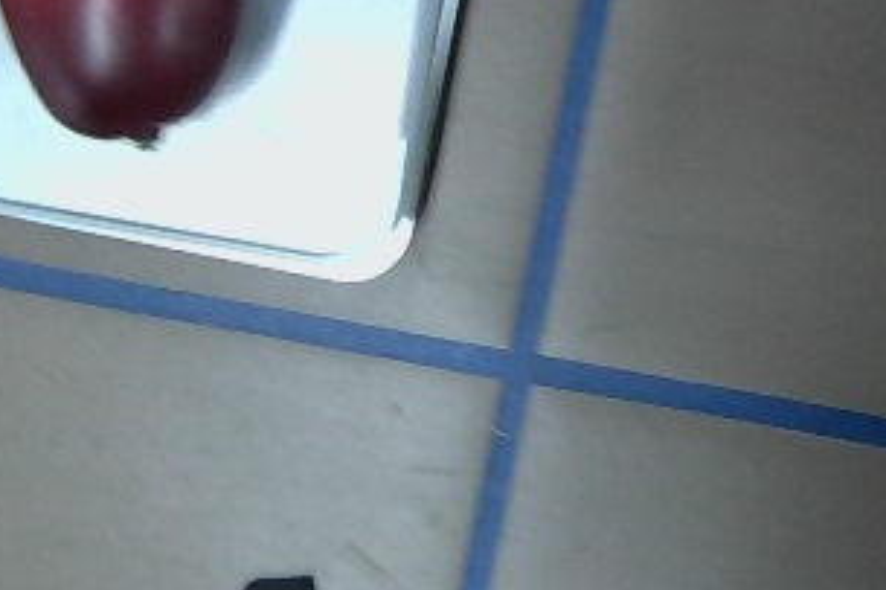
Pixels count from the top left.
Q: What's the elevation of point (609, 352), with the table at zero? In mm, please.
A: 0 mm
